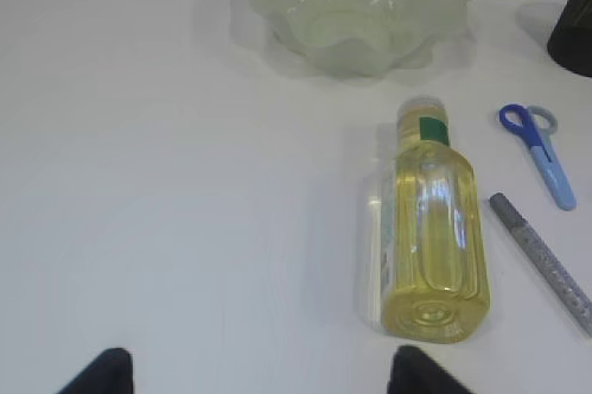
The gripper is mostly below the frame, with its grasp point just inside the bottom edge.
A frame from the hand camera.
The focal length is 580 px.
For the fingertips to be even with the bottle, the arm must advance 25.1 cm.
